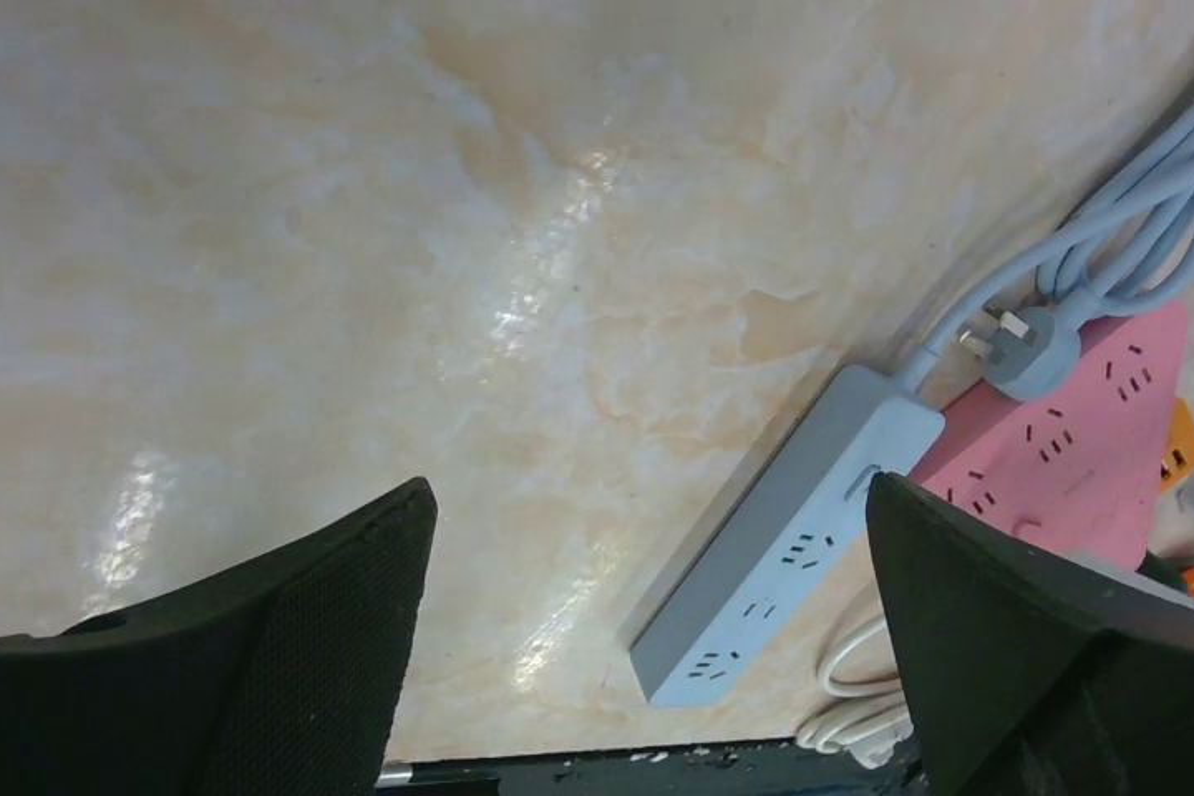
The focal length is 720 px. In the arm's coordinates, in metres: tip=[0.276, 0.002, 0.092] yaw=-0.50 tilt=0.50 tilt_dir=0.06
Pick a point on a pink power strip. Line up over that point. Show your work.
Pink power strip: pixel (1045, 465)
Where the gripper would land: (538, 319)
Error right in the picture ≈ 0.203 m
Error up in the picture ≈ -0.096 m
Picture right, in the arm's axes = (cos(yaw), sin(yaw)) = (cos(-0.50), sin(-0.50)) = (0.878, -0.479)
Picture up, in the arm's axes = (-sin(yaw), cos(yaw)) = (0.479, 0.878)
Move = error right × picture right + error up × picture up = 0.203 × (0.878, -0.479) + (-0.096) × (0.479, 0.878) = (0.132, -0.182) m
Target = tip + move = (0.276, 0.002) + (0.132, -0.182) = (0.408, -0.180) m
Distance to move = √(0.132² + (-0.182)²) = 0.225 m
Lined up already (within 0.02 m)? 0.225 ≥ 0.02, so no
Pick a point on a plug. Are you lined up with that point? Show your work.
Plug: pixel (1032, 349)
Where the gripper would land: (538, 319)
Error right in the picture ≈ 0.187 m
Error up in the picture ≈ -0.042 m
Picture right, in the arm's axes = (cos(yaw), sin(yaw)) = (cos(-0.50), sin(-0.50)) = (0.878, -0.479)
Picture up, in the arm's axes = (-sin(yaw), cos(yaw)) = (0.479, 0.878)
Move = error right × picture right + error up × picture up = 0.187 × (0.878, -0.479) + (-0.042) × (0.479, 0.878) = (0.144, -0.126) m
Target = tip + move = (0.276, 0.002) + (0.144, -0.126) = (0.420, -0.124) m
Distance to move = √(0.144² + (-0.126)²) = 0.191 m
Lined up (within 0.02 m)? 0.191 ≥ 0.02, so no
